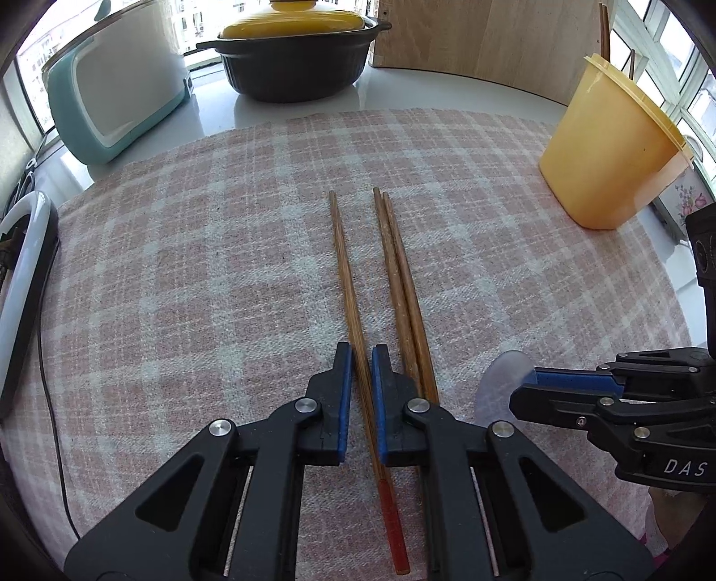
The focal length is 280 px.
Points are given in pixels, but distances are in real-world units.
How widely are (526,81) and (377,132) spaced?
0.40 meters

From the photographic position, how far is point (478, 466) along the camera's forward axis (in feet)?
0.21

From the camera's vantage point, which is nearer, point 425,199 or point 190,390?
point 190,390

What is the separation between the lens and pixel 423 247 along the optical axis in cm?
15.7

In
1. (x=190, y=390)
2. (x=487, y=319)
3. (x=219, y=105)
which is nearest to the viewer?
(x=190, y=390)

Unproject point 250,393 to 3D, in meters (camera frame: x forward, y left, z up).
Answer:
(0.112, 0.049, -0.051)

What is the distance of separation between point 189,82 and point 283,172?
22.8cm

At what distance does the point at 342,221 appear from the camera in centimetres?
15.9

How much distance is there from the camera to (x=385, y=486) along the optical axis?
0.326 ft

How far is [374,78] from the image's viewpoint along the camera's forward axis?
263 millimetres

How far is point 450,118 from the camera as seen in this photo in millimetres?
232

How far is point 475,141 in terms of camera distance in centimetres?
21.8

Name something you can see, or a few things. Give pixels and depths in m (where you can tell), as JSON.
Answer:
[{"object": "white ring light", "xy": [22, 286]}, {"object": "wooden board", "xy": [483, 35]}, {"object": "yellow lid", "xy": [294, 22]}, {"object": "yellow holder cup", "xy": [613, 143]}, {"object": "pink checked cloth", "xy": [201, 277], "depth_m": 0.133}]

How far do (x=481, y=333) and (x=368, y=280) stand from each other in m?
0.07

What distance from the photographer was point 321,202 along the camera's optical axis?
16.3cm

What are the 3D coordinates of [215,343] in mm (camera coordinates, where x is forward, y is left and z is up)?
(120, 71, -30)

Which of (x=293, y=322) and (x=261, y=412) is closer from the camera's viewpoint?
(x=261, y=412)

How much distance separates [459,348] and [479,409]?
34mm
